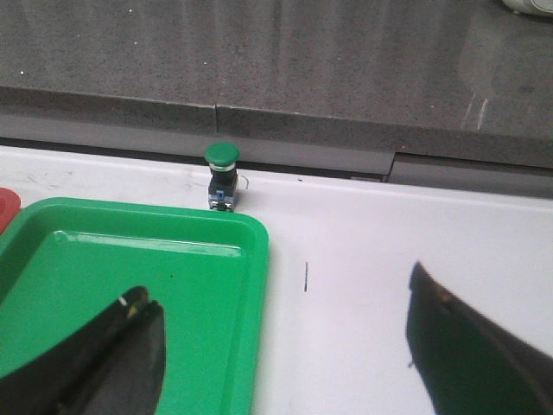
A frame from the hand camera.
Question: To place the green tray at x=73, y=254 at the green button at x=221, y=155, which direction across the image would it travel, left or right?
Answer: Right

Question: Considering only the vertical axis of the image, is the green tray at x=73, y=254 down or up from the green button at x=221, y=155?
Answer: Down

